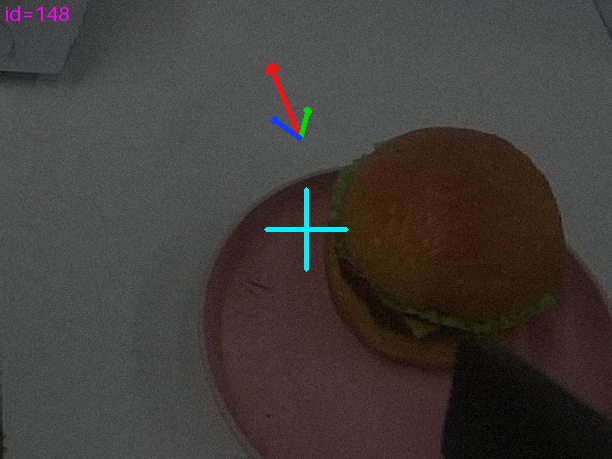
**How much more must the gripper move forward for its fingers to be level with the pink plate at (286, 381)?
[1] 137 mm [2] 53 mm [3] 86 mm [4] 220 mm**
[4] 220 mm

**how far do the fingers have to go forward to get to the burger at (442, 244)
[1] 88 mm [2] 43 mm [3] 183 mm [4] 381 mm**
[3] 183 mm

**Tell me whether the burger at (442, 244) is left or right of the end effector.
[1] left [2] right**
[2] right

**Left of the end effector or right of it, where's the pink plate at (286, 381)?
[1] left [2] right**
[2] right

